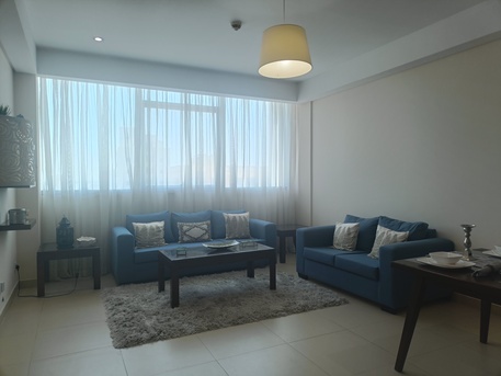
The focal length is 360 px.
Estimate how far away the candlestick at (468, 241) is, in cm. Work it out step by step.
Edges: (471, 224), (468, 258)
True size ≈ 24.4 cm
Size in the image = √((471 − 468)² + (258 − 224)²) = 34 px
Depth = focal length × true size ÷ size in the image = 360 × 24.4 ÷ 34 = 258.4 cm
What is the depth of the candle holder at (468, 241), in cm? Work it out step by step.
Edges: (471, 224), (468, 258)
True size ≈ 24.4 cm
Size in the image = √((471 − 468)² + (258 − 224)²) = 34 px
Depth = focal length × true size ÷ size in the image = 360 × 24.4 ÷ 34 = 258.4 cm
